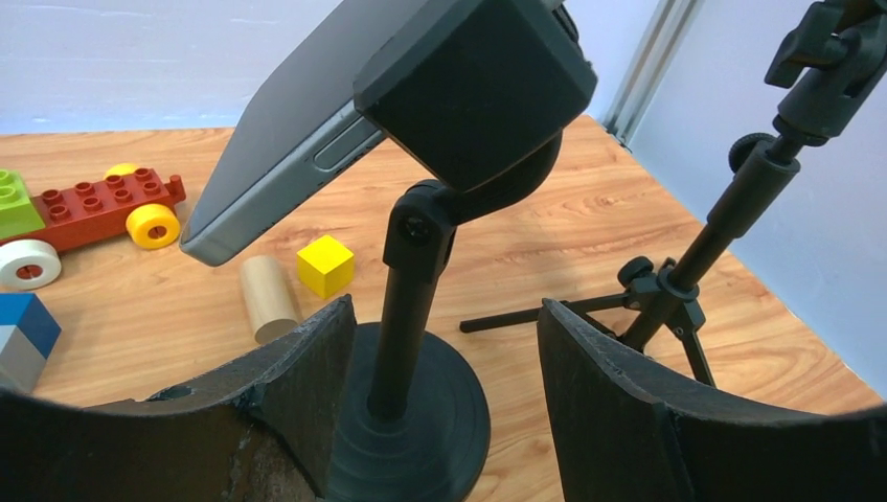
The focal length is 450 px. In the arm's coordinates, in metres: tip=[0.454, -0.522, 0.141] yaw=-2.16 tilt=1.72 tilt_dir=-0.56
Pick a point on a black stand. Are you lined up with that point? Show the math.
Black stand: at (845, 60)
Where the gripper would land if lowered vertically: (447, 308)
Offset right in the picture ≈ 0.125 m
Offset up in the picture ≈ 0.064 m
Picture right, in the arm's axes = (cos(yaw), sin(yaw)) = (cos(-2.16), sin(-2.16)) = (-0.556, -0.831)
Picture up, in the arm's axes = (-sin(yaw), cos(yaw)) = (0.831, -0.556)
Move = offset right × picture right + offset up × picture up = 0.125 × (-0.556, -0.831) + 0.064 × (0.831, -0.556) = (-0.016, -0.139) m
New position = tip + move = (0.454, -0.522) + (-0.016, -0.139) = (0.438, -0.661) m
Length of the move = √((-0.016)² + (-0.139)²) = 0.140 m
Lined up (within 0.02 m)? 0.140 ≥ 0.02, so no
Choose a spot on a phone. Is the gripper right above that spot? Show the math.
Phone: at (303, 136)
Where the gripper would land if lowered vertically: (447, 308)
Offset right in the picture ≈ -0.037 m
Offset up in the picture ≈ -0.033 m (as if seen from straight overhead; perspective puts the point's pixel above the landing spot)
Picture right, in the arm's axes = (cos(yaw), sin(yaw)) = (cos(-2.16), sin(-2.16)) = (-0.556, -0.831)
Picture up, in the arm's axes = (-sin(yaw), cos(yaw)) = (0.831, -0.556)
Move = offset right × picture right + offset up × picture up = -0.037 × (-0.556, -0.831) + (-0.033) × (0.831, -0.556) = (-0.007, 0.049) m
New position = tip + move = (0.454, -0.522) + (-0.007, 0.049) = (0.447, -0.473) m
Length of the move = √((-0.007)² + 0.049²) = 0.049 m
Lined up (within 0.02 m)? 0.049 ≥ 0.02, so no
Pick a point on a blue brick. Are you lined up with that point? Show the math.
Blue brick: at (26, 314)
Where the gripper would land if lowered vertically: (447, 308)
Offset right in the picture ≈ -0.189 m
Offset up in the picture ≈ 0.041 m
Picture right, in the arm's axes = (cos(yaw), sin(yaw)) = (cos(-2.16), sin(-2.16)) = (-0.556, -0.831)
Picture up, in the arm's axes = (-sin(yaw), cos(yaw)) = (0.831, -0.556)
Move = offset right × picture right + offset up × picture up = -0.189 × (-0.556, -0.831) + 0.041 × (0.831, -0.556) = (0.139, 0.134) m
New position = tip + move = (0.454, -0.522) + (0.139, 0.134) = (0.593, -0.388) m
Length of the move = √(0.139² + 0.134²) = 0.193 m
Lined up (within 0.02 m)? 0.193 ≥ 0.02, so no
